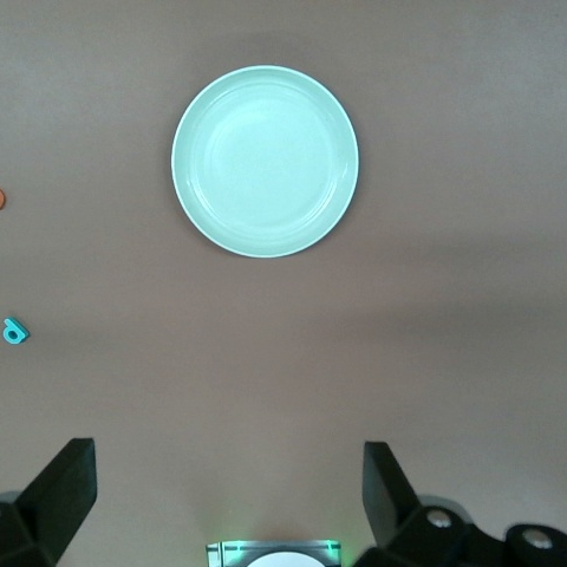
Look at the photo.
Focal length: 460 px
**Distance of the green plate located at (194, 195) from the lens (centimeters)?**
50.6 centimeters from the camera.

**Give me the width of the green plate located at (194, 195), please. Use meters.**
roughly 0.200 meters

